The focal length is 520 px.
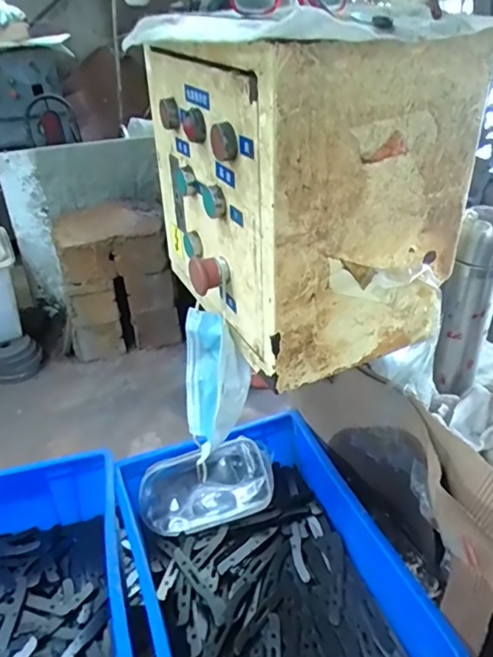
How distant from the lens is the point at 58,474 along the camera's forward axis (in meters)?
0.79

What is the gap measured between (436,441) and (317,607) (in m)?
0.30

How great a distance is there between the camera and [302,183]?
1.233ft

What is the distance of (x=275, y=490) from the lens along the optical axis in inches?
31.33

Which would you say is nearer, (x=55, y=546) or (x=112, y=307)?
(x=55, y=546)

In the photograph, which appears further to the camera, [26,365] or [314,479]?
[26,365]

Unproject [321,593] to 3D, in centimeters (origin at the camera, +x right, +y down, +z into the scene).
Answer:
(9.8, 34.4, 68.3)

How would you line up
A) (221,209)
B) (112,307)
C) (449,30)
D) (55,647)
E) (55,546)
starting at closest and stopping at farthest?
(449,30)
(221,209)
(55,647)
(55,546)
(112,307)

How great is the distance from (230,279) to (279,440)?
41.1cm

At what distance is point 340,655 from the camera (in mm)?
622

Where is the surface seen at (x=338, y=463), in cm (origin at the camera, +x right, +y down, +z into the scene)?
(14.0, 20.6, 79.3)

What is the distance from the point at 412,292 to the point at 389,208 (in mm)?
100

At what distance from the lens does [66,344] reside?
217.3 centimetres

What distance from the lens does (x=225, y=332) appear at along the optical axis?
518 mm

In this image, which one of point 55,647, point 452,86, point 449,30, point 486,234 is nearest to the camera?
point 449,30

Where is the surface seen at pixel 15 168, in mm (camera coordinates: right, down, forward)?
(-1007, -695, 2237)

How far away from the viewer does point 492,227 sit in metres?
0.55

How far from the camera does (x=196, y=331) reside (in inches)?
22.06

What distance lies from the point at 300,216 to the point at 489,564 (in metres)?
0.36

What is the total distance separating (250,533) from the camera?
2.459ft

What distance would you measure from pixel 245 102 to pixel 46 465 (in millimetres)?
618

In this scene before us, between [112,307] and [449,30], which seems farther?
[112,307]

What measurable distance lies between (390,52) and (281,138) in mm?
99
